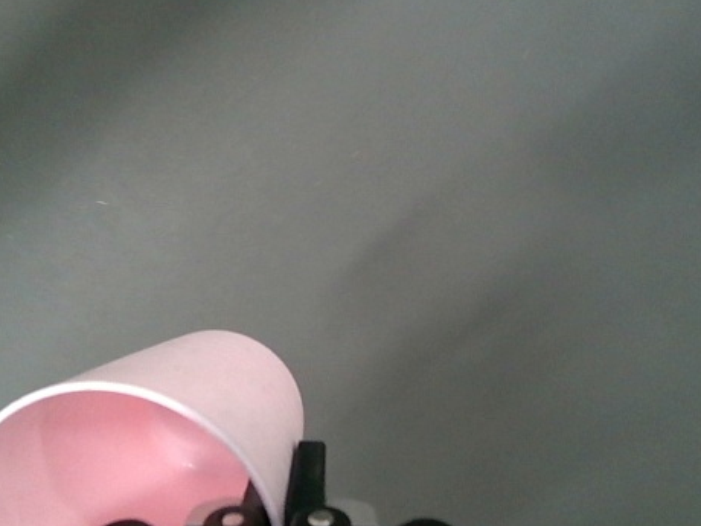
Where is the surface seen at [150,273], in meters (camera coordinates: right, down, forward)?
(-0.196, 0.010, 0.565)

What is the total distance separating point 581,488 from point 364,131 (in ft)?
1.370

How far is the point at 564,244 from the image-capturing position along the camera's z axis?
1.785 ft

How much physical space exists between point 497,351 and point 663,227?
0.600 ft

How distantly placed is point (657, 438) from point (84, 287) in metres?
0.585

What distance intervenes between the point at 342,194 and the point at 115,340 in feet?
0.899

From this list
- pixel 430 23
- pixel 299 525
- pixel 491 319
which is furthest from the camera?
pixel 491 319

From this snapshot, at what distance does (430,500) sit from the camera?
614 millimetres

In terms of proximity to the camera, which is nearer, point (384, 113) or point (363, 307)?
point (384, 113)

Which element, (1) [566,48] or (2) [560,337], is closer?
(1) [566,48]

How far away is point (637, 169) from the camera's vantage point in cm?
52.6

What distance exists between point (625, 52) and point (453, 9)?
147 millimetres

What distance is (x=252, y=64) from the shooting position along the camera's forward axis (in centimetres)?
51.5

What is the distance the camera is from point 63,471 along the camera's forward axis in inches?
6.08

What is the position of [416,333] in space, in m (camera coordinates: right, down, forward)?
(0.063, 0.068, 0.570)

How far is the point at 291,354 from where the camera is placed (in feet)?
1.901

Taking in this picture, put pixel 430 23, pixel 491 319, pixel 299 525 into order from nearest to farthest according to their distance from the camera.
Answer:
pixel 299 525 < pixel 430 23 < pixel 491 319

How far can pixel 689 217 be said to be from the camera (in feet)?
1.754

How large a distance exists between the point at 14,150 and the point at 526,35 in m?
0.472

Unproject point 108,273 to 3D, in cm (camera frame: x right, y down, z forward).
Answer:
(-23.8, 1.1, 56.7)

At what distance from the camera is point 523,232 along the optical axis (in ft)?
1.780

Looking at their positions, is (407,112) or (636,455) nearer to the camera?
(407,112)

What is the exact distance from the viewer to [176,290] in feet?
1.866
